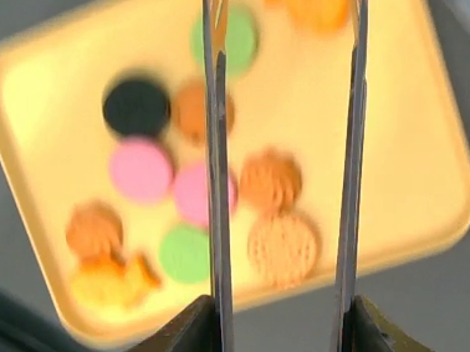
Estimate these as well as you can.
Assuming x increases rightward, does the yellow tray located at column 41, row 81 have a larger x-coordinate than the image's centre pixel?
no
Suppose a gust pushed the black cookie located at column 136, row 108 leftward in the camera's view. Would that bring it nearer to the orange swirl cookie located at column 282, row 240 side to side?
no
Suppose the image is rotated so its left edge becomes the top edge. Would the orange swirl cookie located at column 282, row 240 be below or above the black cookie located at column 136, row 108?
below
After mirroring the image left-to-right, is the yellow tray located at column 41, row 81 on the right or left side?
right
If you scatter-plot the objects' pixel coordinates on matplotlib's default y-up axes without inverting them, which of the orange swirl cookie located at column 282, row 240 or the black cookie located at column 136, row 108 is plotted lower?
the black cookie
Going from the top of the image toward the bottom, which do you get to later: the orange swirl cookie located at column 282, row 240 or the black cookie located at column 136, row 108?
the orange swirl cookie
